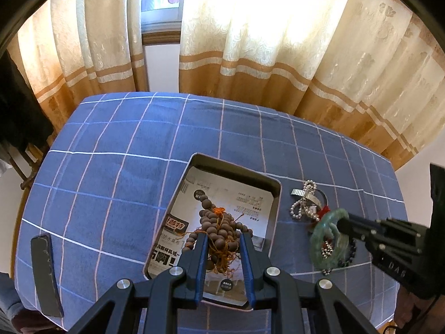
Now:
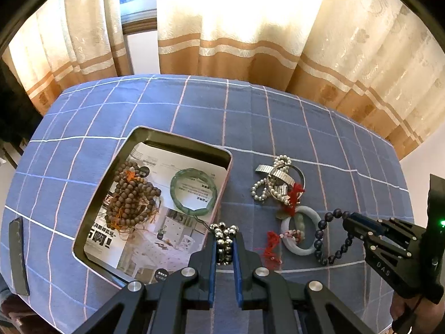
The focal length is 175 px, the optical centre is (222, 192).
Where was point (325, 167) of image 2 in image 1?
[339, 188]
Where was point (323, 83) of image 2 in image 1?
[329, 104]
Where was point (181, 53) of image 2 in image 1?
[201, 70]
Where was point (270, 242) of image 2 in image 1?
[305, 252]
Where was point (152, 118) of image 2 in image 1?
[199, 143]
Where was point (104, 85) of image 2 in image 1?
[135, 99]
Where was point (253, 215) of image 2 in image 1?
[293, 230]
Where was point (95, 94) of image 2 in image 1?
[127, 108]
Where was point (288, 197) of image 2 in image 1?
[318, 215]
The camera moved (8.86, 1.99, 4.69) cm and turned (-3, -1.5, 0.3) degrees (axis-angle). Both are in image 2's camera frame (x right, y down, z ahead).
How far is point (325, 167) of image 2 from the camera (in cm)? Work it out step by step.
Same point in image 1: (339, 188)
Lens distortion: too large to triangulate
Depth: about 29.0 cm
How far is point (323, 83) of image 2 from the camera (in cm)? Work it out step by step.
Same point in image 1: (329, 104)
Lens distortion: too large to triangulate
Depth: about 56.5 cm
